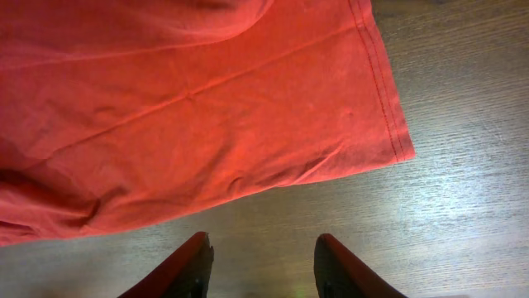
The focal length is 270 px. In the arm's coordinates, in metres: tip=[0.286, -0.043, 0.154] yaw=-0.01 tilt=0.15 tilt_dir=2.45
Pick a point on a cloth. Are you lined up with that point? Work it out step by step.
Cloth: pixel (169, 116)
Going straight down, the gripper lands at: (283, 128)
Gap right in the picture ≈ -0.109 m
Gap up in the picture ≈ 0.008 m
Picture right, in the arm's axes = (cos(yaw), sin(yaw)) = (cos(-0.01), sin(-0.01)) = (1.000, -0.010)
Picture up, in the arm's axes = (-sin(yaw), cos(yaw)) = (0.010, 1.000)
Move = gap right * picture right + gap up * picture up = -0.109 * (1.000, -0.010) + 0.008 * (0.010, 1.000) = (-0.109, 0.009) m
Target = tip + move = (0.286, -0.043) + (-0.109, 0.009) = (0.177, -0.034) m
Length of the move = sqrt((-0.109)^2 + 0.009^2) = 0.109 m
Lined up (within 0.02 m)? 0.109 >= 0.02, so no
